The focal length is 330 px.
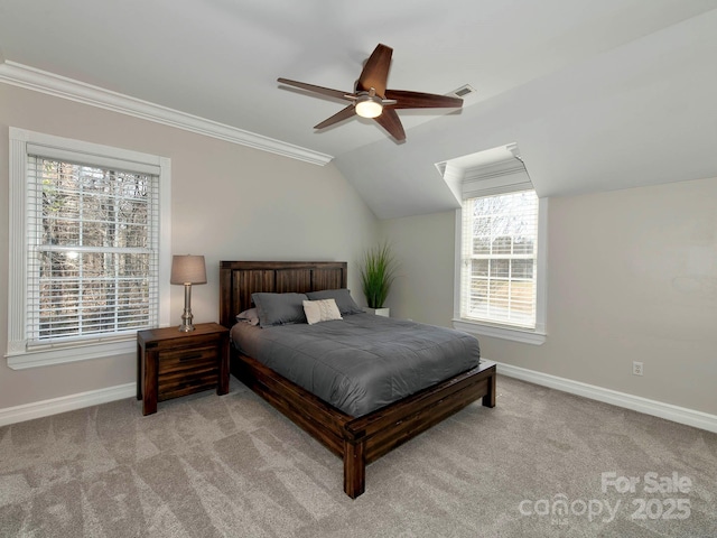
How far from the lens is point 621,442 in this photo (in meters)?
2.47

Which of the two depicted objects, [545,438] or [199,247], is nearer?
[545,438]

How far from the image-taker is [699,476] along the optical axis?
6.78 ft

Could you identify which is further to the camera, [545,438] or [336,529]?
[545,438]

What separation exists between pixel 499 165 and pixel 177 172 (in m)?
3.67

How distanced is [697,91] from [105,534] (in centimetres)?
445

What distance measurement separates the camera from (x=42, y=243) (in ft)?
9.18

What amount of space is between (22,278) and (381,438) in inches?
123

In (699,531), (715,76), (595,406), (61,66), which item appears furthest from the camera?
(595,406)

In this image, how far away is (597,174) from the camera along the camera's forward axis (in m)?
3.11

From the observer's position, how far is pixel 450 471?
2115mm

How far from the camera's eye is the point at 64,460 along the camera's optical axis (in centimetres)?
217

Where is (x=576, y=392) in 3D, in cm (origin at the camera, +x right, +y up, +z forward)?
(225, -128, 338)

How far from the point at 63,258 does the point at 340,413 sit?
2.81 m

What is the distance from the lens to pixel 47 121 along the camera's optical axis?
2789 millimetres

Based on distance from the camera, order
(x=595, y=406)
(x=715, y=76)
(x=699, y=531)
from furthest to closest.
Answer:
(x=595, y=406) > (x=715, y=76) > (x=699, y=531)

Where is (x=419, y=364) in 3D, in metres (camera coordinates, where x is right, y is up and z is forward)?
(0.46, -0.71, 2.44)

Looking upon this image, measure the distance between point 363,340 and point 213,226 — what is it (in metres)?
2.22

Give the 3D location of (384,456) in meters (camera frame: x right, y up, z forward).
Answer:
(0.18, -1.31, 2.29)

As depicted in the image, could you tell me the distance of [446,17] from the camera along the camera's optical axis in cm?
201

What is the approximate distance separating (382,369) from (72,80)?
11.4 feet

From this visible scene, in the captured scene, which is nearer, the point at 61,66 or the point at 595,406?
the point at 61,66

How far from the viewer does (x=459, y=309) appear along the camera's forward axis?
447cm
